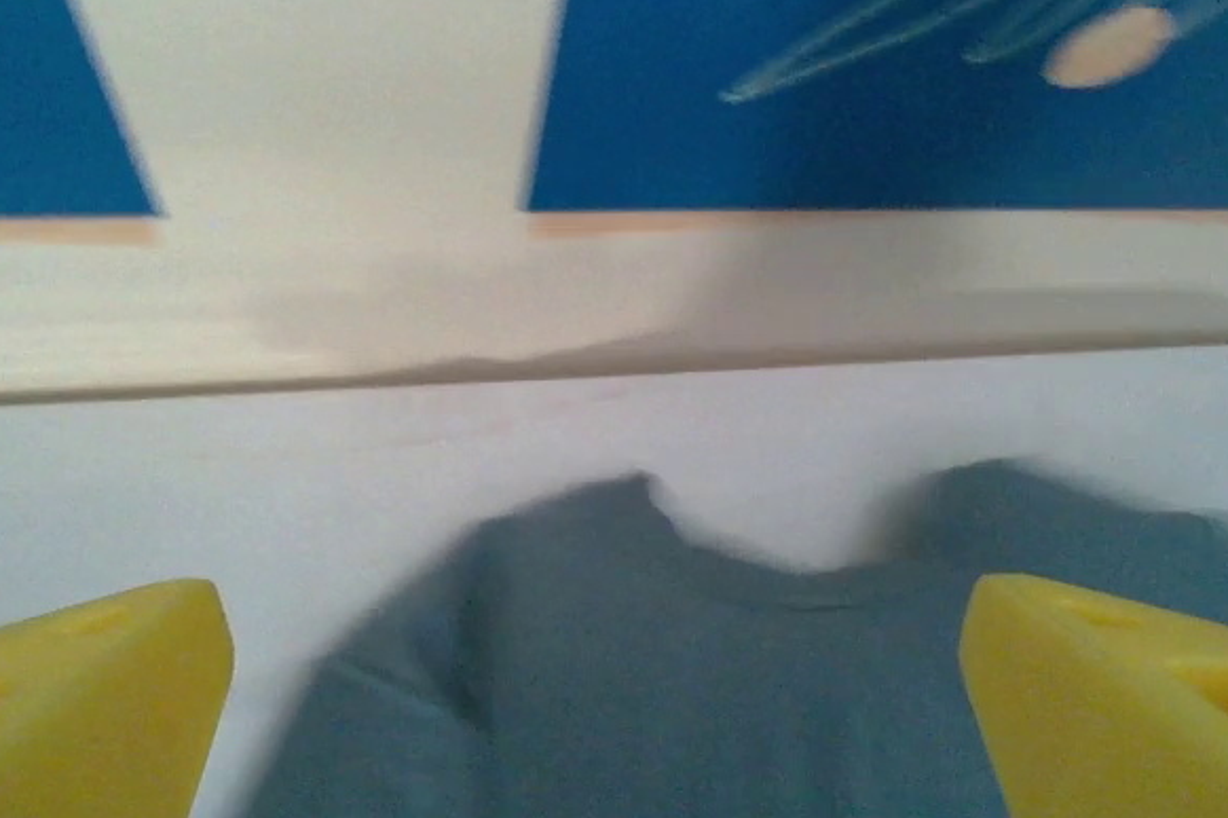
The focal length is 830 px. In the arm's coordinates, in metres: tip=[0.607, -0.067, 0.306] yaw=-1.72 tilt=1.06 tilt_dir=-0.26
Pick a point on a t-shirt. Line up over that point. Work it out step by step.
T-shirt: pixel (751, 694)
Spot straight below the gripper: (467, 797)
Gap right in the image ≈ 0.103 m
Gap up in the image ≈ 0.033 m
Image right, in the arm's axes = (cos(yaw), sin(yaw)) = (cos(-1.72), sin(-1.72)) = (-0.149, -0.989)
Image up, in the arm's axes = (-sin(yaw), cos(yaw)) = (0.989, -0.149)
Move = gap right * image right + gap up * image up = 0.103 * (-0.149, -0.989) + 0.033 * (0.989, -0.149) = (0.017, -0.107) m
Target = tip + move = (0.607, -0.067) + (0.017, -0.107) = (0.624, -0.174) m
Length of the move = sqrt(0.017^2 + (-0.107)^2) = 0.108 m
Lined up already (within 0.02 m)? 0.108 >= 0.02, so no
